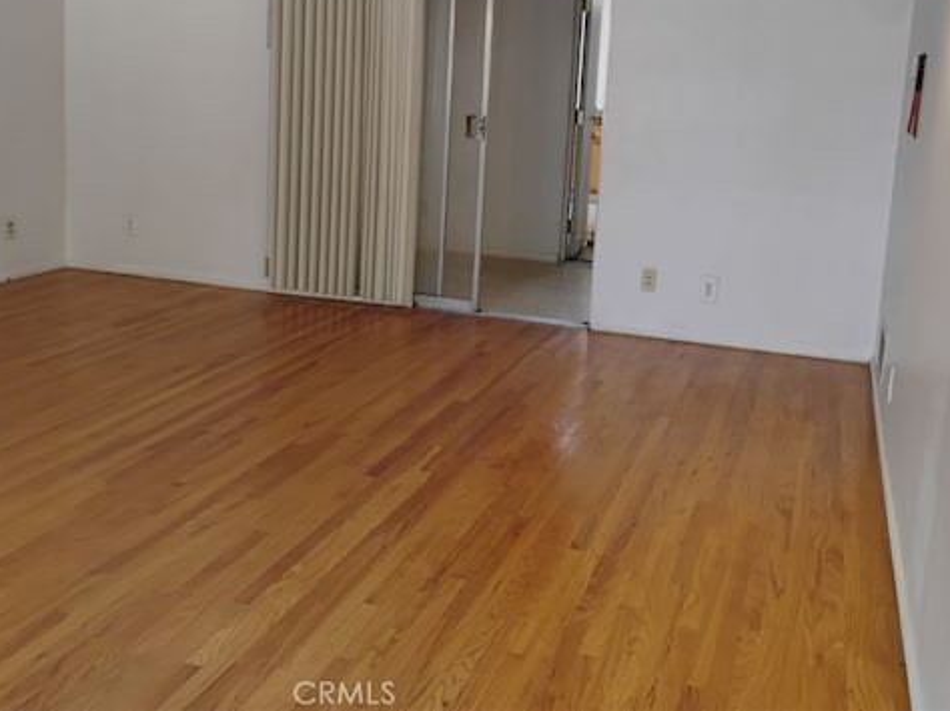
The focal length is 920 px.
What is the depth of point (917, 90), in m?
3.637
